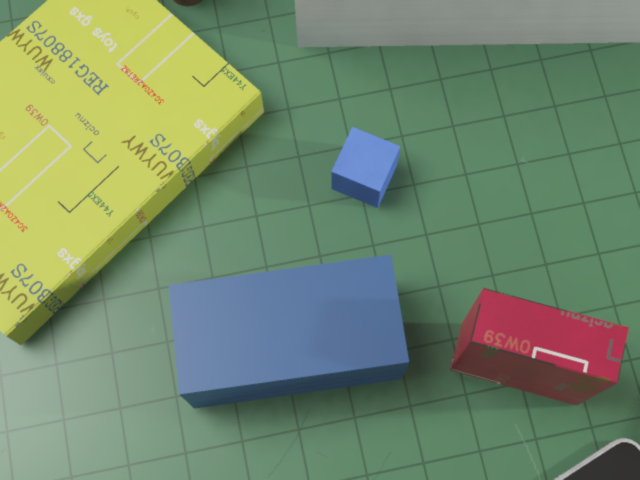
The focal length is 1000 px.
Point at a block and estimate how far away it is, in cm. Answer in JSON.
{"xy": [365, 167], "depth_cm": 56.4}
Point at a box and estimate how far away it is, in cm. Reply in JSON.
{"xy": [539, 348], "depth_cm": 47.7}
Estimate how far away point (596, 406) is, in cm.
55.3
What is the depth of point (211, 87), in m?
0.58
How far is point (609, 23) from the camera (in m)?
0.59
